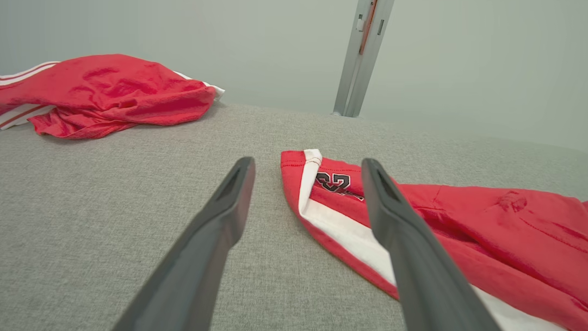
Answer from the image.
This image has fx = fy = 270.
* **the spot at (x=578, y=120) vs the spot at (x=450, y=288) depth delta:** 71.7 centimeters
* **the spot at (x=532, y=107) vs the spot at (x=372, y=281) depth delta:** 54.9 centimeters
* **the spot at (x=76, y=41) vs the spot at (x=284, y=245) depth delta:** 42.0 centimeters
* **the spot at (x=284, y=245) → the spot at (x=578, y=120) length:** 108.1 centimeters
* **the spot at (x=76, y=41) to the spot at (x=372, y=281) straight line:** 84.2 centimeters
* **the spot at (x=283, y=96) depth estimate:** 73.6 centimeters
